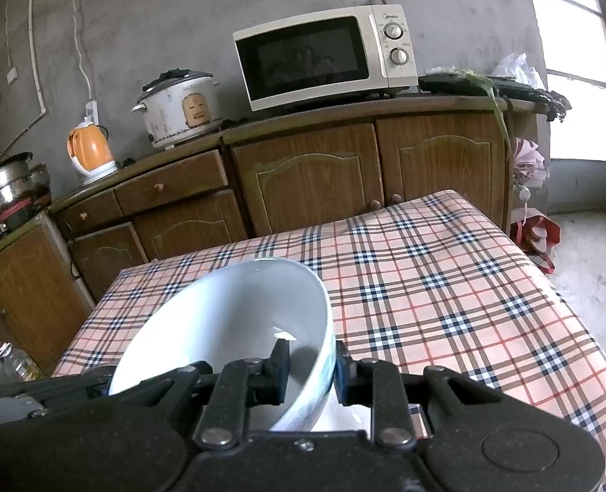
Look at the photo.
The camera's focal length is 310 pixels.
what is distance of the bowl @ 231,327 to the camera
Reply in plain English.
=> From the lens, the bowl @ 231,327 is about 17.1 cm away.
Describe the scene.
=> A black gripper holds the rim of a white bowl over a table with a plaid cloth. Behind it, wooden cabinets stand against a bare grey wall, with several kitchen appliances on top. Bright light comes in from a window or opening on the right.
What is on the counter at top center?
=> It is a microwave oven with a light-colored body and two dials.
Which is closer to the camera if you compare the point at 185,177 and the point at 268,275? Reply in plain English.
=> Of the point at 268,275 and the point at 185,177, the one nearer the lens is the point at 268,275.
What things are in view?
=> Bowl, gripper, plaid tablecloth, microwave, cooker, kettle, pots, wooden cabinets, plastic bags.
